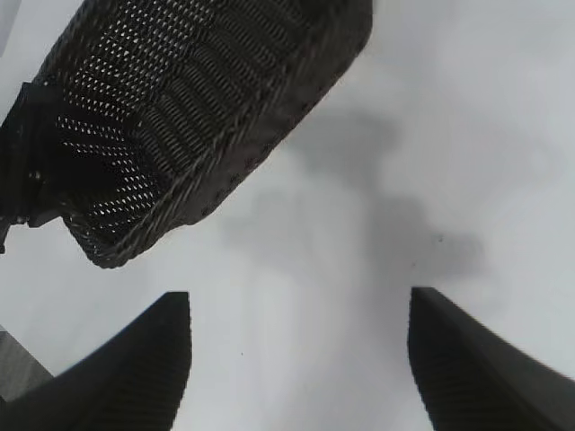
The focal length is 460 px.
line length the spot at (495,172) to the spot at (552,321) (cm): 9
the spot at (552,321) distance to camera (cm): 26
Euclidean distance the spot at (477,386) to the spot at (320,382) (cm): 25
